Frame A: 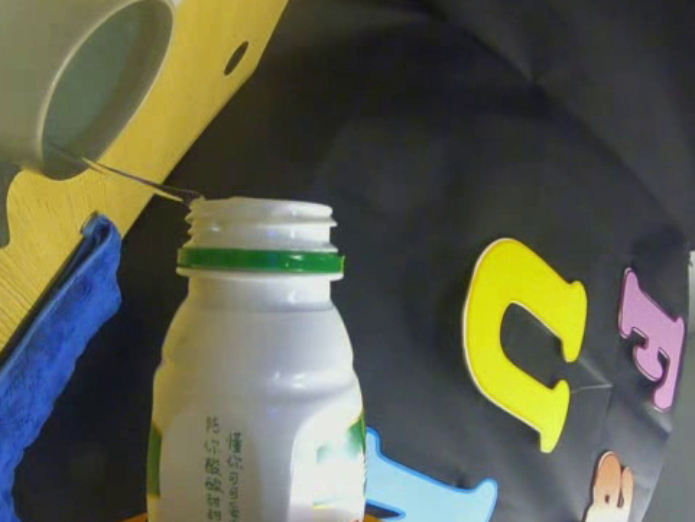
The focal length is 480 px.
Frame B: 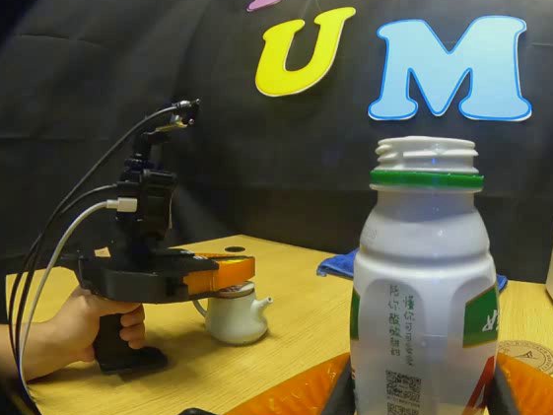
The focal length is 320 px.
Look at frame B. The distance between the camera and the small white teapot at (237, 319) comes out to 35 cm.
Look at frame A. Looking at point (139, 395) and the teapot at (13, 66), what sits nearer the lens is the teapot at (13, 66).
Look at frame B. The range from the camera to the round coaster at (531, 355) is 23 cm.
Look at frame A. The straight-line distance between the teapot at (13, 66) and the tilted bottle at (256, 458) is 10 cm.
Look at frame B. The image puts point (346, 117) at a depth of 71 cm.
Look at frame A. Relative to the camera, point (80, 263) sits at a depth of 34 cm.
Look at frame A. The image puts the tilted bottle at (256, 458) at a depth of 8 cm.
